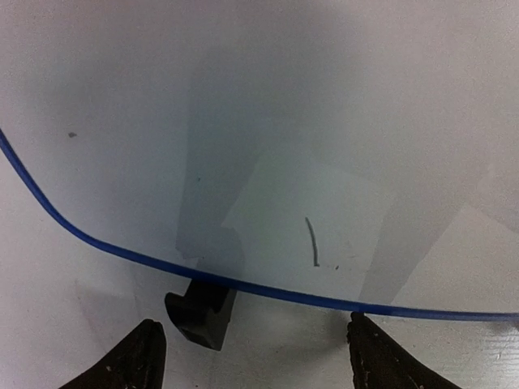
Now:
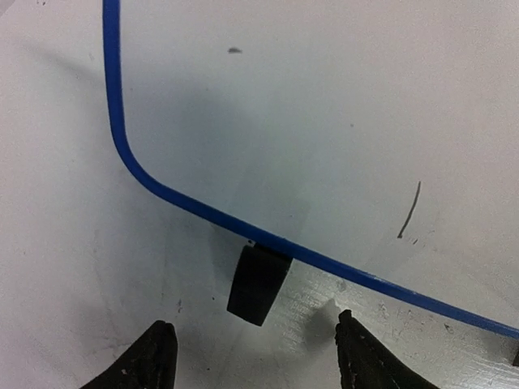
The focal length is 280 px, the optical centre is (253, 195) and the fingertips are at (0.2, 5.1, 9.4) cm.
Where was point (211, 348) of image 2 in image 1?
[193, 370]
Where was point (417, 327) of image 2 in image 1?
[404, 329]
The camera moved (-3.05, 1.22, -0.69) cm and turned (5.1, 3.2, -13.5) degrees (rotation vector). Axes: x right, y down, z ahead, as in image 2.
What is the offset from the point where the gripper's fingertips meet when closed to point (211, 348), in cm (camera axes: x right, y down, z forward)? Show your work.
Same point in image 1: (193, 370)
Lens distortion: too large to triangulate
Estimated depth ≈ 9.8 cm
Right of the camera ≈ -1.7 cm
Down from the camera ≈ 6.0 cm
From the fingertips = (right, down, depth) - fingertips = (-1.7, 6.0, 9.8) - (0.2, 5.1, 9.4) = (-1.9, 0.9, 0.4) cm
Would the fingertips close on that exact spot? yes
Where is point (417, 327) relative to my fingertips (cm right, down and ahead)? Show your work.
Same point in image 1: (404, 329)
Lens distortion: too large to triangulate
Estimated depth ≈ 9.7 cm
Right of the camera ≈ 7.1 cm
Down from the camera ≈ 5.7 cm
From the fingertips = (right, down, depth) - fingertips = (7.1, 5.7, 9.7) - (0.2, 5.1, 9.4) = (6.9, 0.6, 0.3) cm
Would the fingertips close on that exact spot? no
